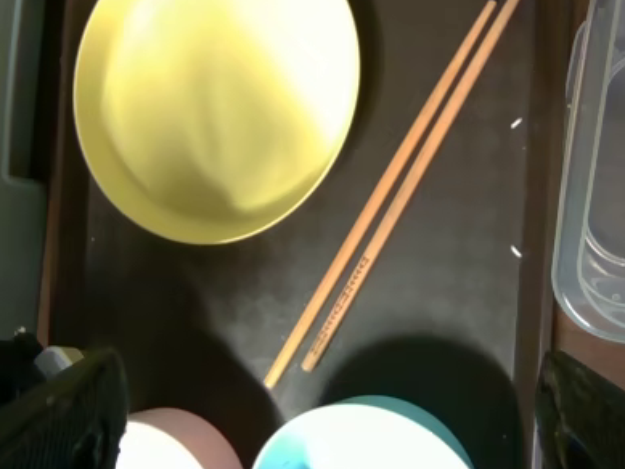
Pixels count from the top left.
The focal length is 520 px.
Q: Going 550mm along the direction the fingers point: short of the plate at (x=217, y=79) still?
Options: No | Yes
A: No
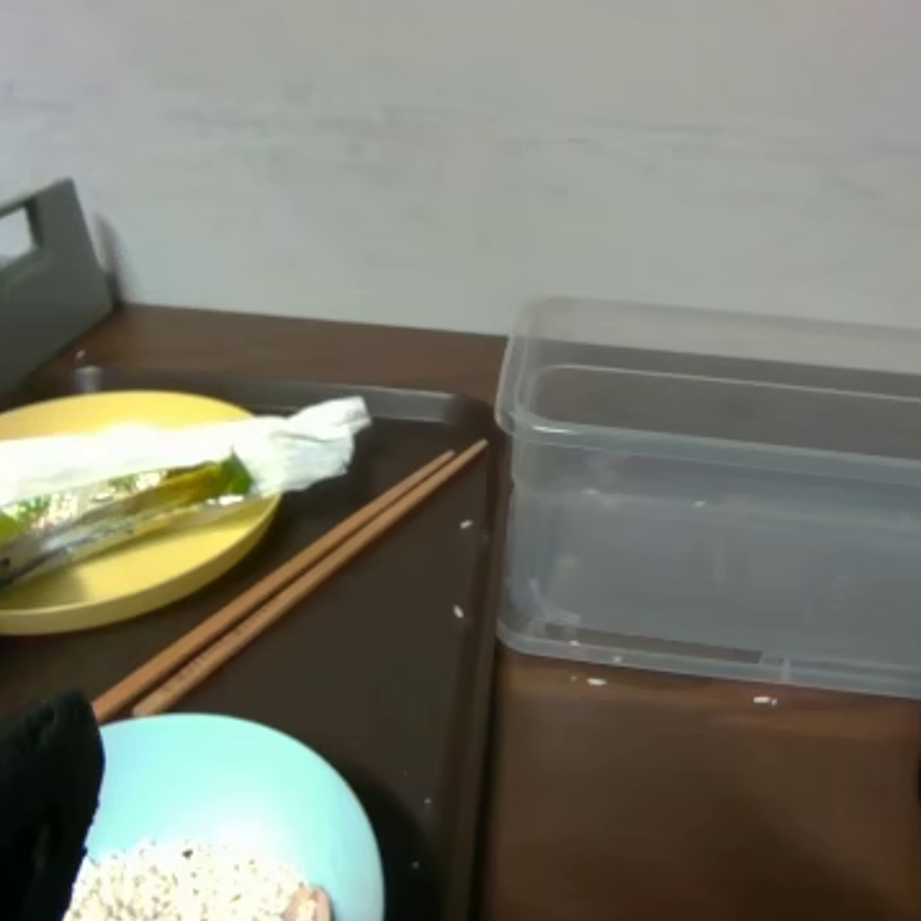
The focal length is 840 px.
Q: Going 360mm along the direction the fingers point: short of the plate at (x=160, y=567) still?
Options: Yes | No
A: No
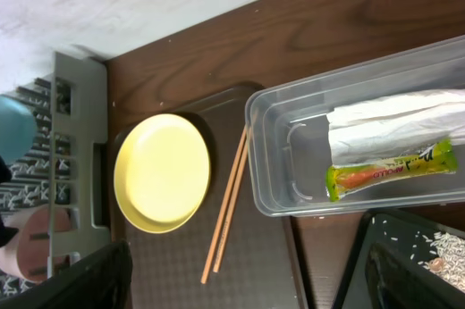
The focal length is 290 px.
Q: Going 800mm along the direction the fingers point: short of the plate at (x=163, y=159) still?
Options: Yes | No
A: No
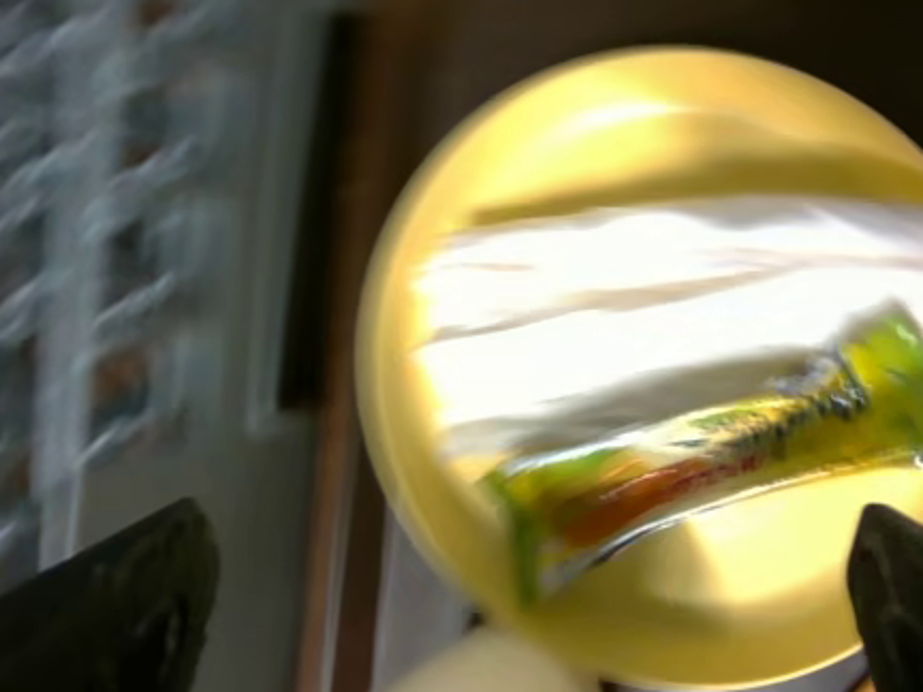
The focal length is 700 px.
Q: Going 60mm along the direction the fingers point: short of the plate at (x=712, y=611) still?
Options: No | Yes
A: Yes
